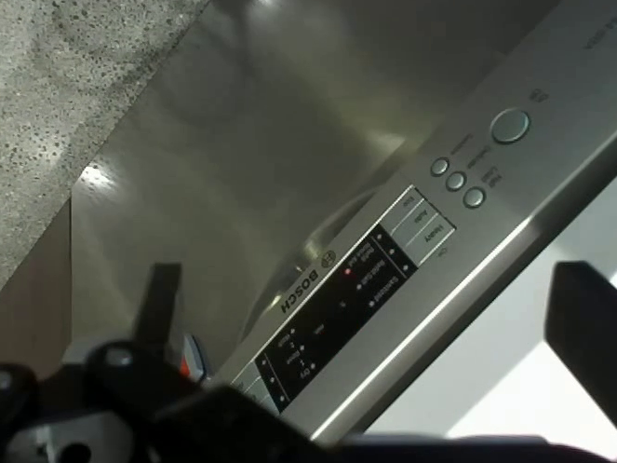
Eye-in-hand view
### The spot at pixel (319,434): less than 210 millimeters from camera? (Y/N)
N

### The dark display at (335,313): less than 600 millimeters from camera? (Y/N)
Y

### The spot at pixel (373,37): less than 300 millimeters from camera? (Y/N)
N

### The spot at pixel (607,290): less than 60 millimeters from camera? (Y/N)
N

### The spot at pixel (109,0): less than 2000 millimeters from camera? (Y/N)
Y

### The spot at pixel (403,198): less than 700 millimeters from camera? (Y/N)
Y

